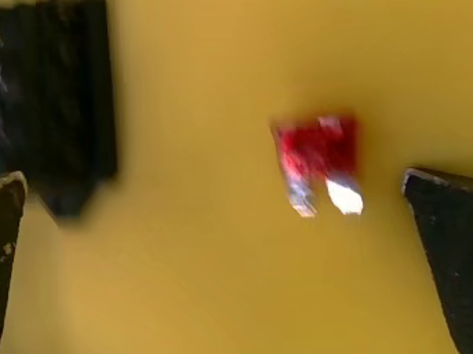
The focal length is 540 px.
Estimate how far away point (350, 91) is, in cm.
10.2
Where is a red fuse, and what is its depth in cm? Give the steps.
Location: (316, 149)
Edges: (281, 169), (355, 164)
Size in the image = sqrt((355 - 281)**2 + (169 - 164)**2) = 74 px
True size ~ 1.4 cm
Distance = focal length * true size / size in the image = 540 * 1.4 / 74 = 10.2 cm
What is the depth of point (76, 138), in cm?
16.0
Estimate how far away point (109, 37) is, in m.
0.16
